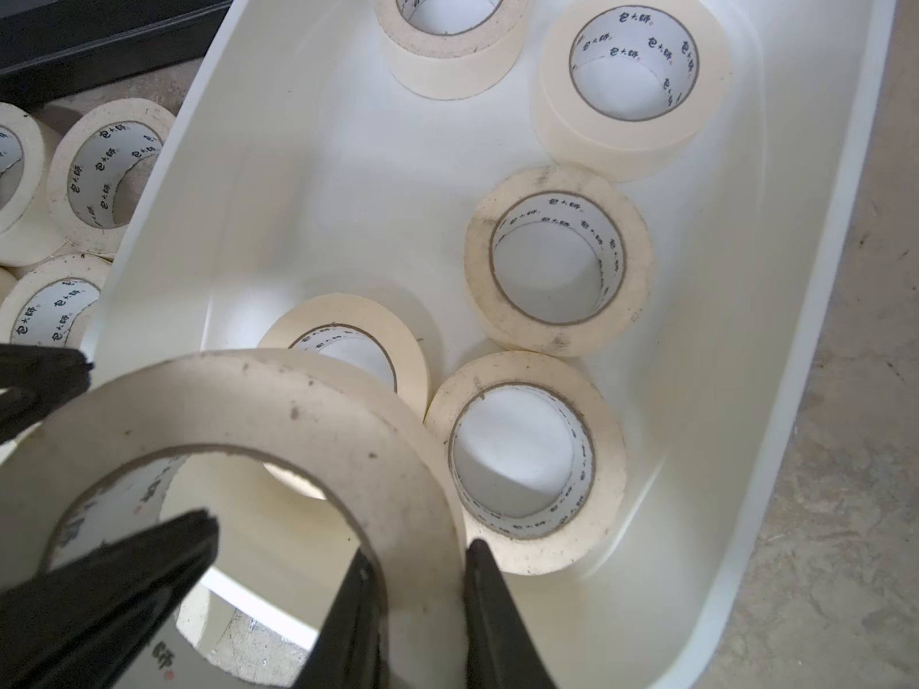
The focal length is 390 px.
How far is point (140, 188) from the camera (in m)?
0.322
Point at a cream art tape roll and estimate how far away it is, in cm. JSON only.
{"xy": [631, 84], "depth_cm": 28.7}
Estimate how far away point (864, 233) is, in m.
0.257
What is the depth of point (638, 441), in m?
0.240
